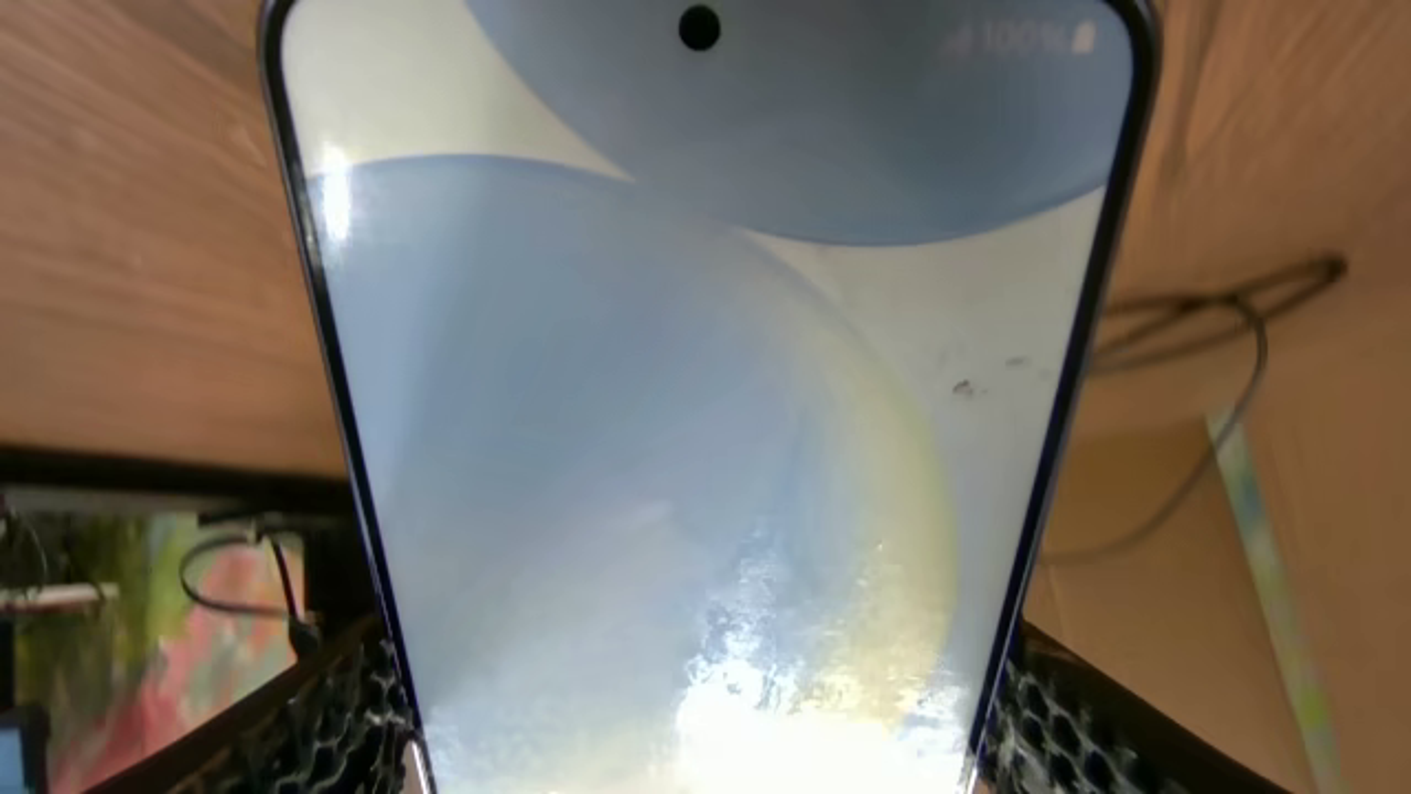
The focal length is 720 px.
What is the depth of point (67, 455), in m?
0.356
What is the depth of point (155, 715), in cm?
131.6
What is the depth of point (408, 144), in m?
0.064
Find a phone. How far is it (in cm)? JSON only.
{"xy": [708, 234], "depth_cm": 6.6}
